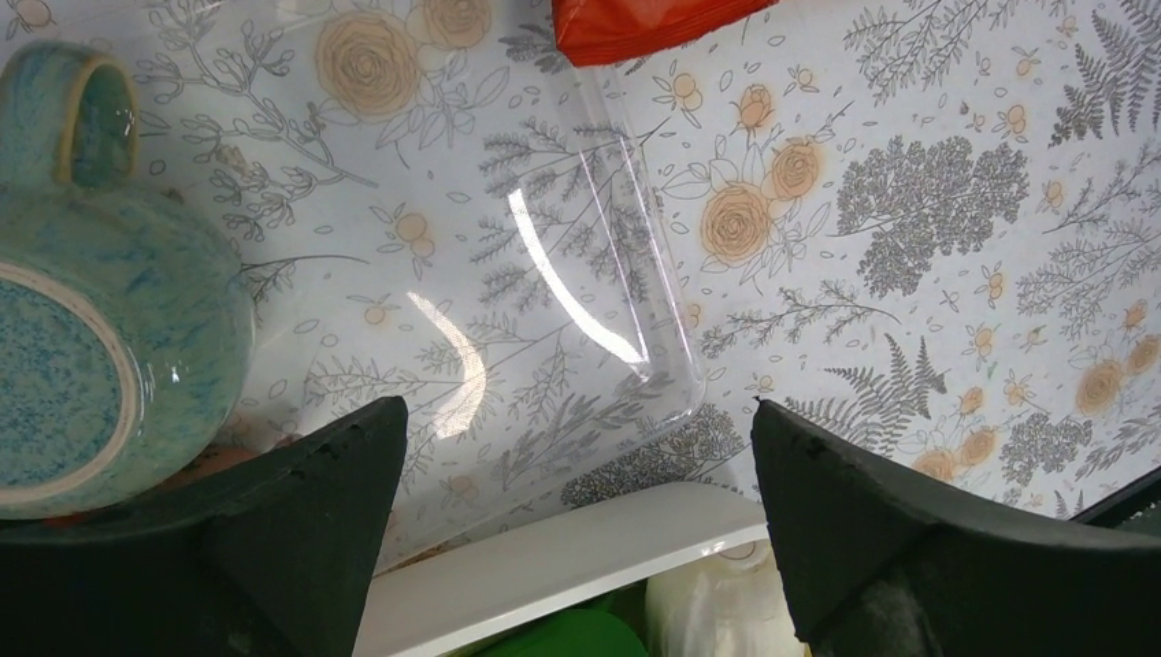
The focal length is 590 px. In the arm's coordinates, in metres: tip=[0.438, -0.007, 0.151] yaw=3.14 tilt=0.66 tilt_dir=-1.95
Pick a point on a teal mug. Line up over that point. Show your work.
Teal mug: at (126, 308)
Going straight down, the gripper lands at: (498, 299)
Offset right in the picture ≈ -0.114 m
Offset up in the picture ≈ 0.022 m
Picture right, in the arm's axes = (cos(yaw), sin(yaw)) = (cos(3.14), sin(3.14)) = (-1.000, 0.002)
Picture up, in the arm's axes = (-sin(yaw), cos(yaw)) = (-0.002, -1.000)
Move = offset right * picture right + offset up * picture up = -0.114 * (-1.000, 0.002) + 0.022 * (-0.002, -1.000) = (0.114, -0.022) m
Target = tip + move = (0.438, -0.007) + (0.114, -0.022) = (0.552, -0.029) m
Distance to move = sqrt(0.114^2 + (-0.022)^2) = 0.116 m
Lined up before the move (within 0.02 m)? 0.116 >= 0.02, so no
